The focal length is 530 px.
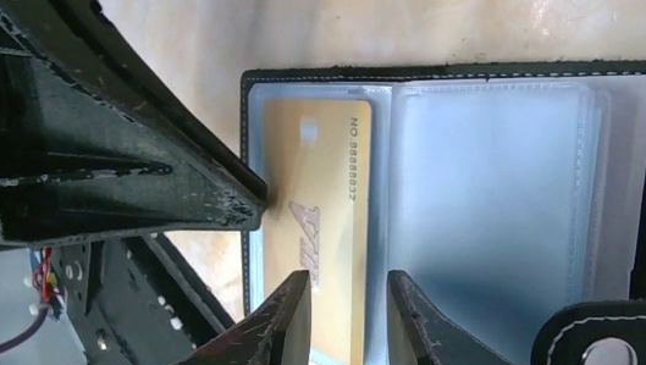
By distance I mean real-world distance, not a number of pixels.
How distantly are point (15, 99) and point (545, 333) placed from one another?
152 mm

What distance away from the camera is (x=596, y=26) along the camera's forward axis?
11.4 centimetres

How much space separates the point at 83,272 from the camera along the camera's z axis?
36.3 centimetres

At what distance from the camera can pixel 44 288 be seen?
40.9 cm

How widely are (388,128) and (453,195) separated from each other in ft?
0.09

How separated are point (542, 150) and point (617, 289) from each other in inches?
1.31

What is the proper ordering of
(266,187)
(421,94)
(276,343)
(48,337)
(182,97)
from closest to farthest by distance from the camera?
1. (276,343)
2. (421,94)
3. (266,187)
4. (182,97)
5. (48,337)

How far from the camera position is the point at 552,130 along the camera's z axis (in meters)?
0.11

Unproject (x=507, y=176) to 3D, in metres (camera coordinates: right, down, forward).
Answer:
(0.043, -0.001, 0.121)

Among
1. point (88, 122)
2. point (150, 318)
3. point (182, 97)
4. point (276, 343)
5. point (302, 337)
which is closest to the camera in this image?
point (276, 343)

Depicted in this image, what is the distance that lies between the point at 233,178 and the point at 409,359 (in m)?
0.10

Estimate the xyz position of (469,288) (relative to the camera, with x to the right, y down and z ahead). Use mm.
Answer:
(37, 27, 131)

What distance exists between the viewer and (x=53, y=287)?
0.44 m

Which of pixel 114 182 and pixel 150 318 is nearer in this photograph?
pixel 114 182

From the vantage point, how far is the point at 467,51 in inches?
5.48

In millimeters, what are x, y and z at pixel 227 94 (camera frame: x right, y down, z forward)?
(-40, -37, 229)

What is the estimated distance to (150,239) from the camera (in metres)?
0.31

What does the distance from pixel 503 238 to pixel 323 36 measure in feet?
0.31

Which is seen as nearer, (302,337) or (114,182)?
(302,337)

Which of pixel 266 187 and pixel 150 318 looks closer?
pixel 266 187

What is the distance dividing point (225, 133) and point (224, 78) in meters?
0.02

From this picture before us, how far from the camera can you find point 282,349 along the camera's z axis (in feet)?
0.29

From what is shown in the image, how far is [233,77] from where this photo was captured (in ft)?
0.73
